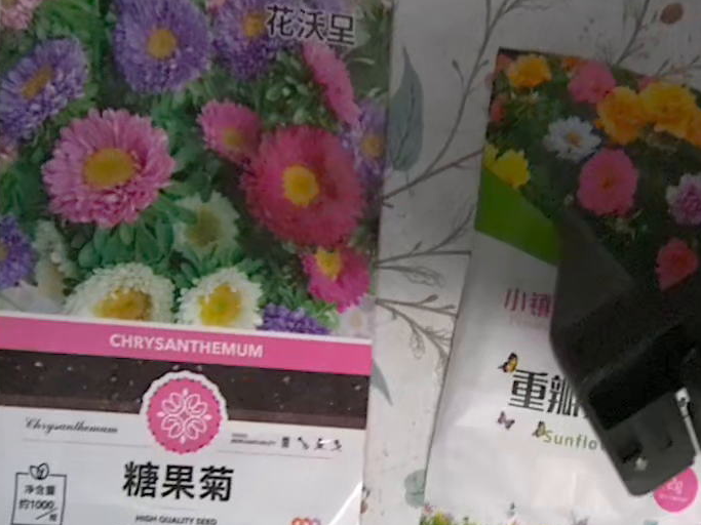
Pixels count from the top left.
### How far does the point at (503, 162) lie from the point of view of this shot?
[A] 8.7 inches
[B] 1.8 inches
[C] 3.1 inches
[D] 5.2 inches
A

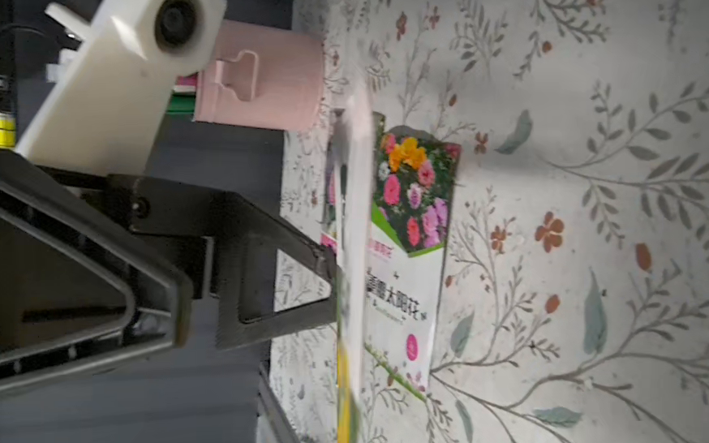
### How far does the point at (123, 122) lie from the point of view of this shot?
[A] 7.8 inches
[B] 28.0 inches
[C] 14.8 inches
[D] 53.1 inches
A

